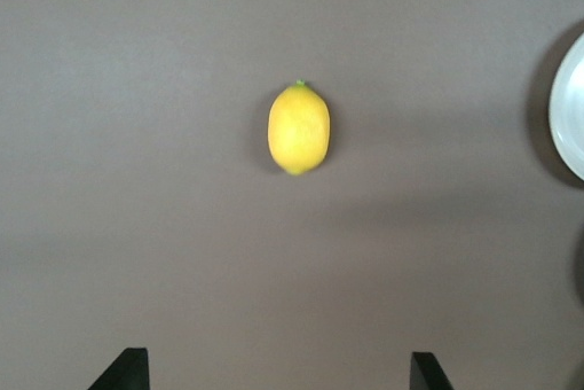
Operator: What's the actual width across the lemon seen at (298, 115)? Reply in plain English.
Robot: To grasp the lemon seen at (298, 115), the gripper must open about 6.0cm.
